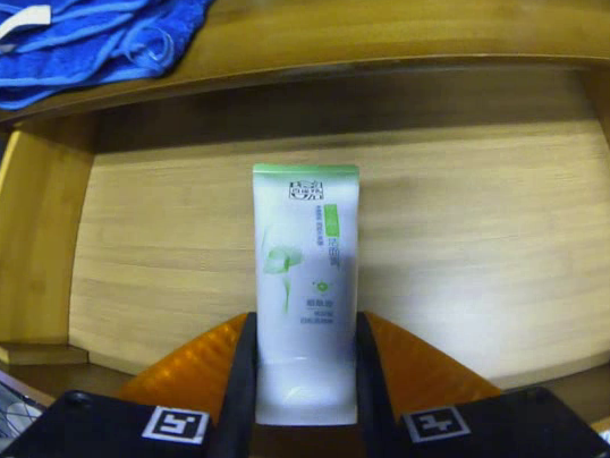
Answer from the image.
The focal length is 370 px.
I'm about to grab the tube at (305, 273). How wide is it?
3.5cm
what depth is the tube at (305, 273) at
12.3cm
